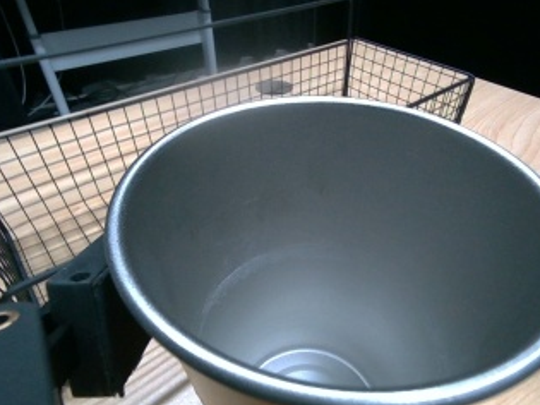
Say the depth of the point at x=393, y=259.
10.5 cm.
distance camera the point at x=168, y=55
206.8 cm.
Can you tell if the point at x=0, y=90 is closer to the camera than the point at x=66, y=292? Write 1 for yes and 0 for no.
0
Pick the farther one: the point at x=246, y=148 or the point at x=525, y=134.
The point at x=525, y=134.
